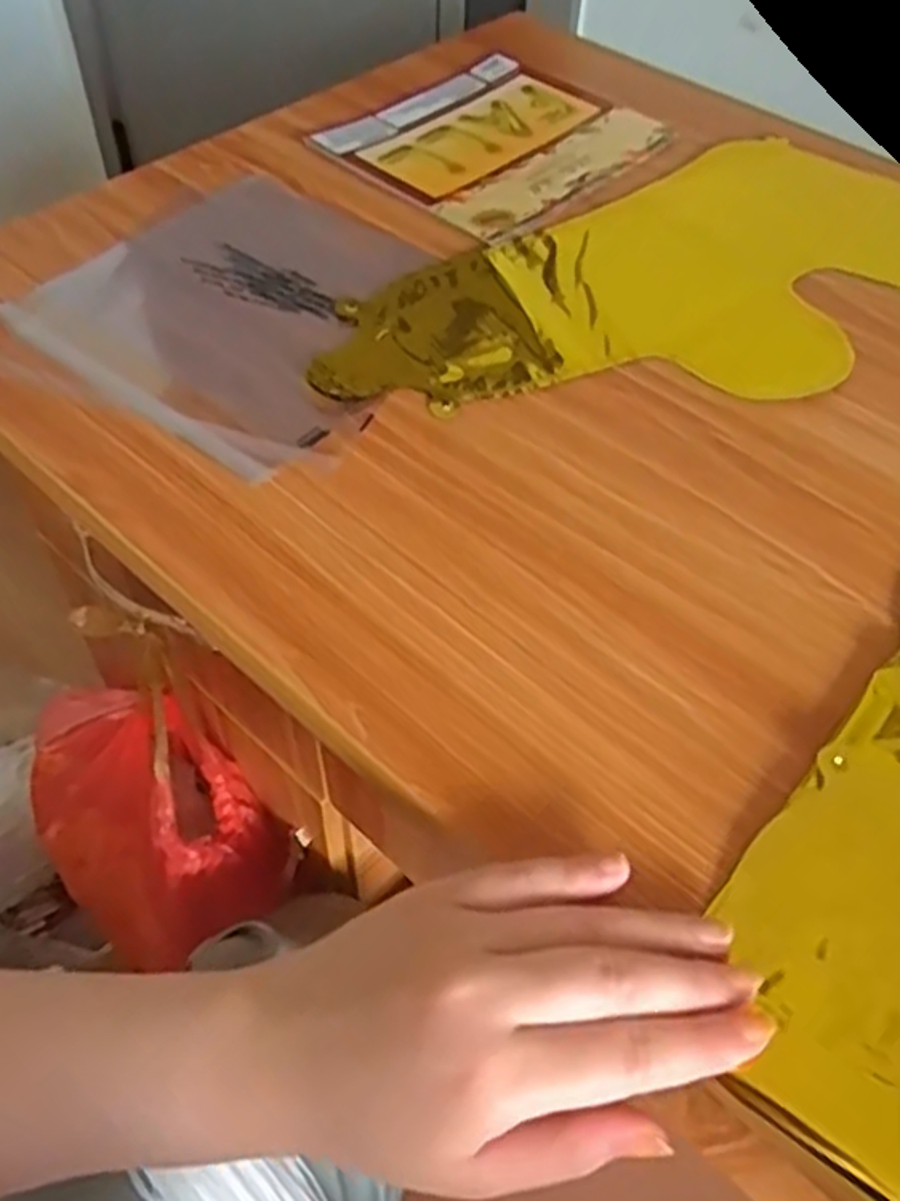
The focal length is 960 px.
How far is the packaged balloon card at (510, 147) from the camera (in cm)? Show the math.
Edges: (311, 139), (667, 133)
True span ≈ 23.3 cm
Span in the image = √((667 - 311)² + (139 - 133)²) = 356 px
Depth = focal length · true span / span in the image = 960 · 23.3 / 356 = 62.8 cm
